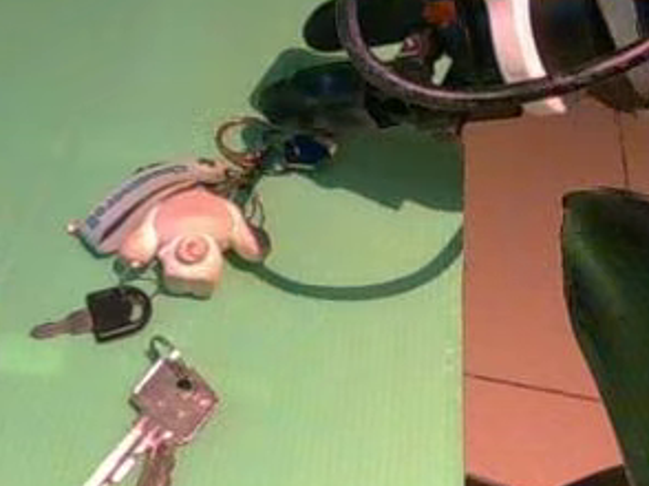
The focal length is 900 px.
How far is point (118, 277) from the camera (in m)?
0.319
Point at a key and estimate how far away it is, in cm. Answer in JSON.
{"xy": [115, 310], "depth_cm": 30.5}
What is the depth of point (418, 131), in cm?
37.2
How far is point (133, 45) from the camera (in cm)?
40.4
